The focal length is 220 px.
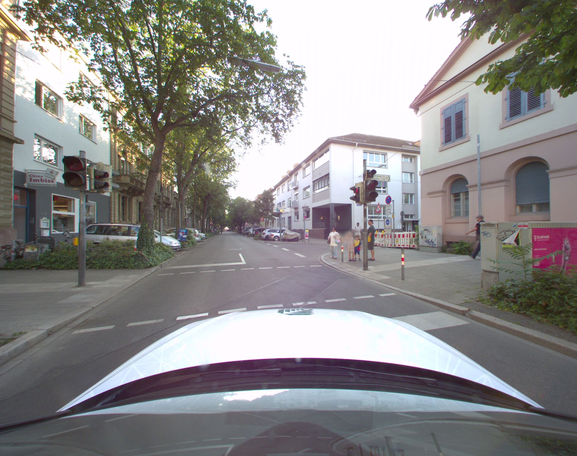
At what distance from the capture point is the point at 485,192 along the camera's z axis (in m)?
9.56

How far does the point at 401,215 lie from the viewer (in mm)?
25743

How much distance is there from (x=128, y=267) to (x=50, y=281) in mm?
2052

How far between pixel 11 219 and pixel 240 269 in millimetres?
10529

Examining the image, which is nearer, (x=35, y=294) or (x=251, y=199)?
(x=35, y=294)

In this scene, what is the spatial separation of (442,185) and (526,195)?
10.9 feet

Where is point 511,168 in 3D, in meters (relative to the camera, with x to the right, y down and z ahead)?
(9.01, -2.36, 8.89)

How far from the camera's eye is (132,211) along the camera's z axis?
838 inches

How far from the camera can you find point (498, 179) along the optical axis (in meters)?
9.06

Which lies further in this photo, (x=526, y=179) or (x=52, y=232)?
(x=52, y=232)

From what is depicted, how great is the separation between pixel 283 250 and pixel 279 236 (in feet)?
36.5

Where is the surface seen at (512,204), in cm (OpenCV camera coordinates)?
(909, -89, 893)

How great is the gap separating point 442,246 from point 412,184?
1796 centimetres

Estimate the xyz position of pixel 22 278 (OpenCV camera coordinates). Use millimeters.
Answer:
(-7546, 1416, 6031)

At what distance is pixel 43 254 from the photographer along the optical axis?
7253 millimetres

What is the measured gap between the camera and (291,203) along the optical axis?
37683 mm

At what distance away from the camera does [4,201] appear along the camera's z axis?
9.03 metres

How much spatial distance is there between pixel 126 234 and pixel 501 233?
1499 centimetres

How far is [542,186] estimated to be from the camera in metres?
8.19

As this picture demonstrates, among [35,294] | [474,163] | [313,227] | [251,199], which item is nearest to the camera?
[35,294]

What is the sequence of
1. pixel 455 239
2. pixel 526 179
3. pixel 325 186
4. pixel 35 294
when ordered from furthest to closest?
pixel 325 186 → pixel 455 239 → pixel 526 179 → pixel 35 294

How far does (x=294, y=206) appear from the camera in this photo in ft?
118

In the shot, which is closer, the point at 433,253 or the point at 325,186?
the point at 433,253
